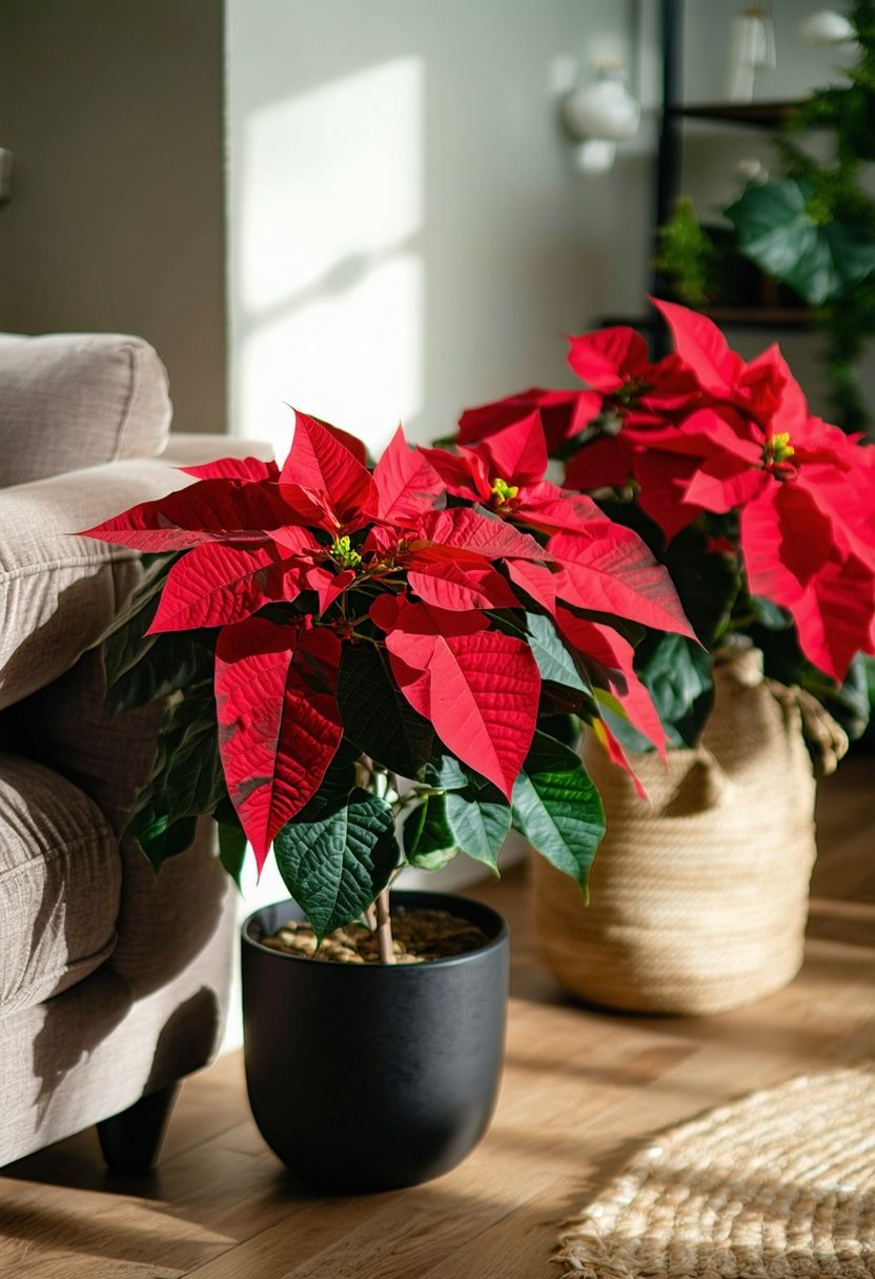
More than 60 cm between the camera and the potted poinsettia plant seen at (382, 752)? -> Yep.
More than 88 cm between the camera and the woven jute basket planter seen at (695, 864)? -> Yep.
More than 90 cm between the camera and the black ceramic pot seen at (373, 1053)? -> Yep.
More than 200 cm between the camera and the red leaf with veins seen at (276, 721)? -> Nope.
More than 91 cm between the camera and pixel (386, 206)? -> Yep.
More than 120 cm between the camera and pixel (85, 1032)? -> Yep.
